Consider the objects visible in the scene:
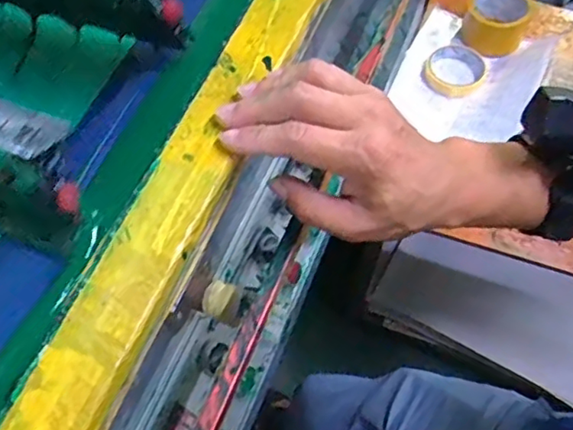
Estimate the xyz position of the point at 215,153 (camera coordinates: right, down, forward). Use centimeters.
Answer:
(-4.2, -3.6, 34.6)

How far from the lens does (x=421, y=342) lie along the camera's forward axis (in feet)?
3.983

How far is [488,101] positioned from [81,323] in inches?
27.91

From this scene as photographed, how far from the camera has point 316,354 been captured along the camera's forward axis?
131.8cm

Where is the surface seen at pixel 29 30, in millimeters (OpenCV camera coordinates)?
(-204, -147, 473)

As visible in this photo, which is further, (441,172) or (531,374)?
(531,374)

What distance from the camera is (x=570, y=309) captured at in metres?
1.140

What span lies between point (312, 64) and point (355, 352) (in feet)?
3.390

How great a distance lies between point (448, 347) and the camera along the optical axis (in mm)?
1184

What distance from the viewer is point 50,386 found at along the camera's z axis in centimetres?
27.9

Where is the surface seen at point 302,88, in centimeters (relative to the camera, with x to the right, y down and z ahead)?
(0.9, -7.2, 33.5)

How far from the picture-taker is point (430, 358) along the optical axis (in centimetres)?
122.4

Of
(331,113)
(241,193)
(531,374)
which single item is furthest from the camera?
(531,374)

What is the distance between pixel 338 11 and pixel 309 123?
372 mm

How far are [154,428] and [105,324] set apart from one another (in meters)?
0.222

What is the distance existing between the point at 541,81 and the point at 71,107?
2.177 ft

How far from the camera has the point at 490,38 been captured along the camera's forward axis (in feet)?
3.131

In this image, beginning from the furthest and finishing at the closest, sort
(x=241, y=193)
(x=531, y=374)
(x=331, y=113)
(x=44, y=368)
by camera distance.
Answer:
(x=531, y=374)
(x=241, y=193)
(x=331, y=113)
(x=44, y=368)

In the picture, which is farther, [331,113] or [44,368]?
[331,113]

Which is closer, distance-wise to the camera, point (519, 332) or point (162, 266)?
point (162, 266)

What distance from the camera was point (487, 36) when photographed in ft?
3.137

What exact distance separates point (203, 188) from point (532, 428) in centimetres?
39.9

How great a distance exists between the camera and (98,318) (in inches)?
11.60
